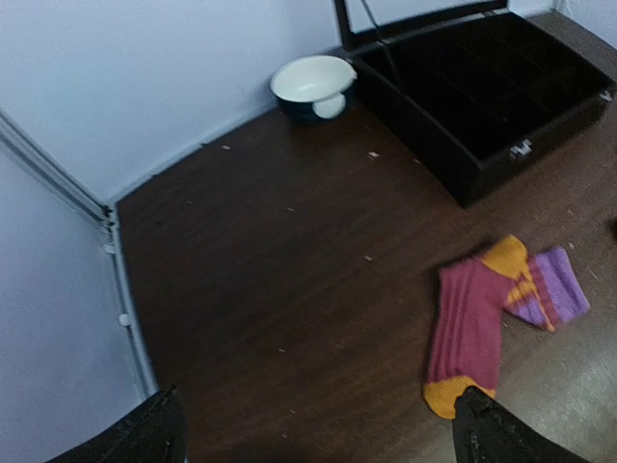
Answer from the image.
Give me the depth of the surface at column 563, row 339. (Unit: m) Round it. 0.26
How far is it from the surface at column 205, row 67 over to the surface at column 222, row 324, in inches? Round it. 14
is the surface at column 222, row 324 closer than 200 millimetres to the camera no
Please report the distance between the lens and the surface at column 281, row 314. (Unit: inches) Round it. 13
